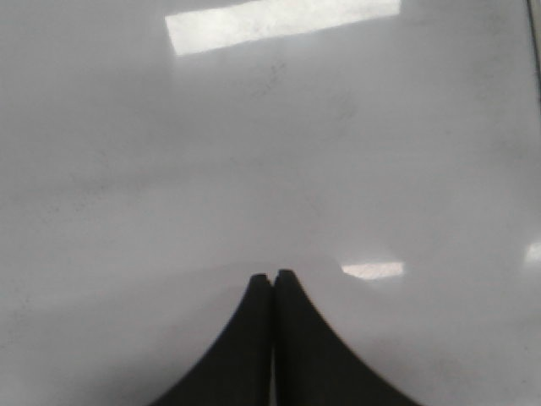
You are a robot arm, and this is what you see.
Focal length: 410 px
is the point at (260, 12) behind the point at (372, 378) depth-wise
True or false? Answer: True
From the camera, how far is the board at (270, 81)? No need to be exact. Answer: Close to 14 centimeters.
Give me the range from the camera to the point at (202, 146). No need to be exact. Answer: That's 14 centimeters.
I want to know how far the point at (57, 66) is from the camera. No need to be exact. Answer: The point at (57, 66) sits about 15 centimeters away.
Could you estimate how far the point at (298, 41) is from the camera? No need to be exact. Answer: Roughly 14 centimeters.
